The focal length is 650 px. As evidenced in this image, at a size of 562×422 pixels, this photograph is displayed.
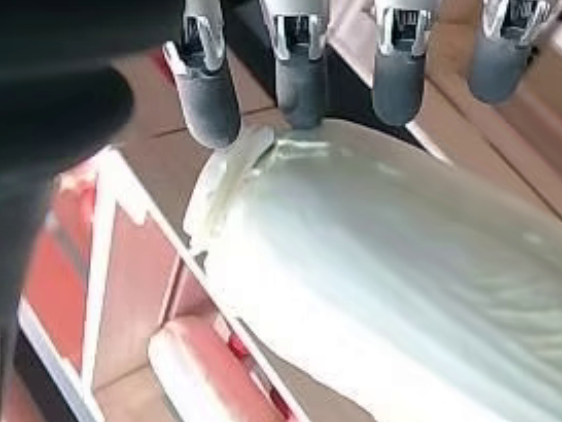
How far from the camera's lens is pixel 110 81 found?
76 millimetres

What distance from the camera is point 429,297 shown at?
17.4 cm

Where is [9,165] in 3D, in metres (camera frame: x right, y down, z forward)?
(-0.025, -0.004, 0.067)

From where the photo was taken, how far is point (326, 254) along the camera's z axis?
0.180 metres

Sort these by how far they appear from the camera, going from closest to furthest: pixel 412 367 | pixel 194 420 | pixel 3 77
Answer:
pixel 3 77 < pixel 412 367 < pixel 194 420

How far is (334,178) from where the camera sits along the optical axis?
18.7cm

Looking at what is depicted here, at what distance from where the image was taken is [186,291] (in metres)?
0.697

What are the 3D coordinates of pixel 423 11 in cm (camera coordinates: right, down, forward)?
(3.5, -4.8, 16.3)

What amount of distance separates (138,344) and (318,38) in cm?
63.8

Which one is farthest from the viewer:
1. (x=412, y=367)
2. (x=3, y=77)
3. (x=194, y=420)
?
(x=194, y=420)

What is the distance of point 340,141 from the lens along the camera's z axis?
192mm

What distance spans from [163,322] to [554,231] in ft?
1.930

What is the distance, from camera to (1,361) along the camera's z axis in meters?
0.086

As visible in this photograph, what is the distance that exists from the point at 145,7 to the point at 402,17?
0.105 m

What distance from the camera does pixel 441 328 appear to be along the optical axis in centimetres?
17.1

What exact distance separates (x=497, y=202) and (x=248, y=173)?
7.4 cm

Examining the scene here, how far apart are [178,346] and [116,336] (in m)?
0.065

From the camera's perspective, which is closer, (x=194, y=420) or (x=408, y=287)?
(x=408, y=287)

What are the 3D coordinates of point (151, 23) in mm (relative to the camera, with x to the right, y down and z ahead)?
(-13, -19, 74)

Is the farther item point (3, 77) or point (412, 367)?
point (412, 367)

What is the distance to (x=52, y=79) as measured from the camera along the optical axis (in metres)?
0.068

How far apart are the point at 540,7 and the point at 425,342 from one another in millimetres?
87
